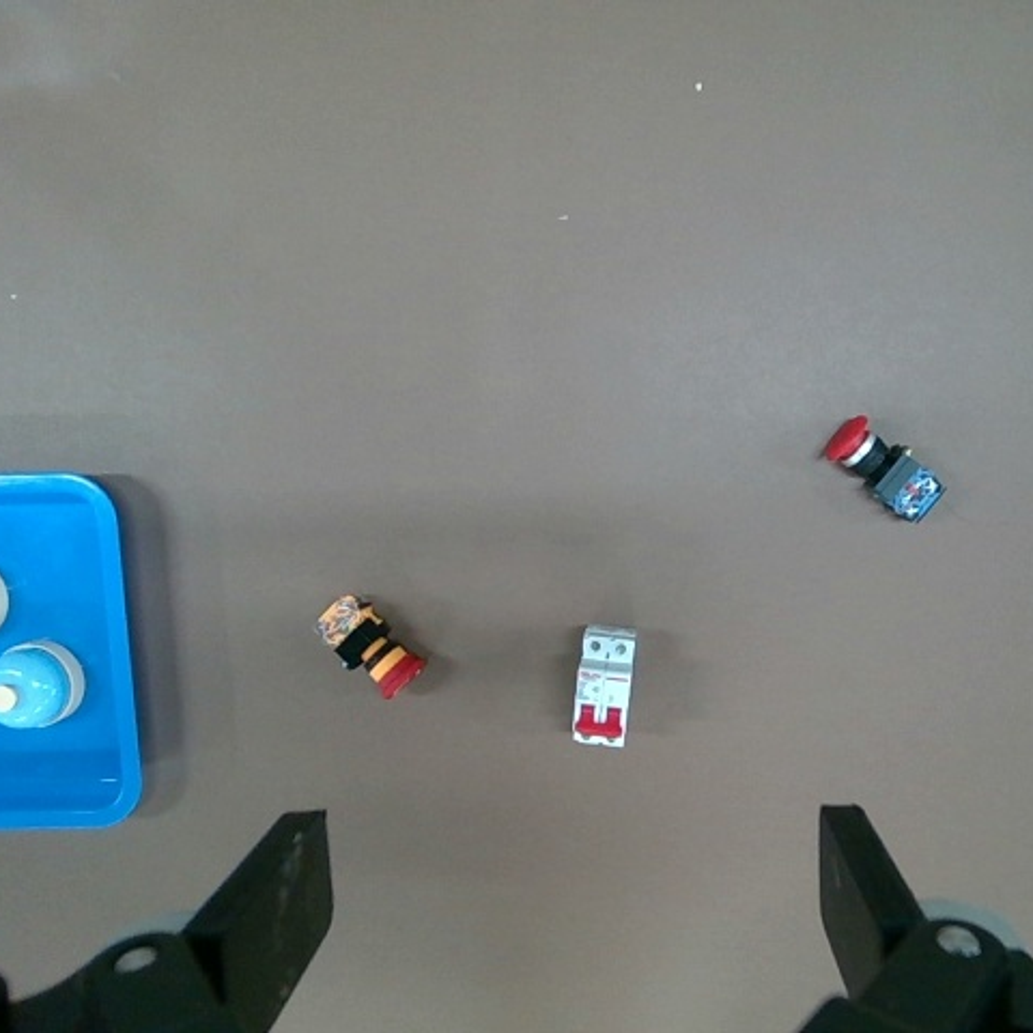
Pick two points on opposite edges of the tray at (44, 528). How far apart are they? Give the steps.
True size ≈ 26.4 cm
Opposite edges: (38, 474), (38, 827)
Apparent size = 827 − 474 = 353 px
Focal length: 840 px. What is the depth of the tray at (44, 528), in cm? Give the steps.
Depth = focal length × true size / apparent size = 840 × 26.4 / 353 = 62.8 cm
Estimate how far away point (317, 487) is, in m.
0.61
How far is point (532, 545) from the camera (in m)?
0.61
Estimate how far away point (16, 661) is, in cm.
59.5
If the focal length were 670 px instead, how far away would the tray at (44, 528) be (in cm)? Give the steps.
Depth = focal length × true size / apparent size = 670 × 26.4 / 353 = 50.1 cm
